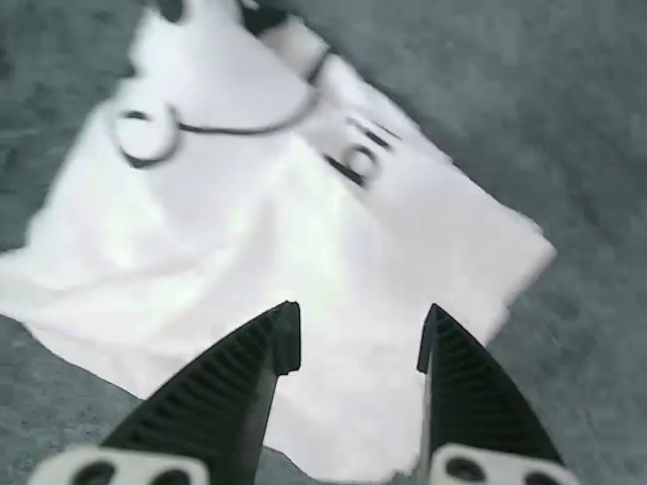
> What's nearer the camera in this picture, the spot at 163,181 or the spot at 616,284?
the spot at 163,181
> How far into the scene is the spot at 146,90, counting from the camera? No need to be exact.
7 inches
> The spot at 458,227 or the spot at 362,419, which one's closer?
the spot at 458,227
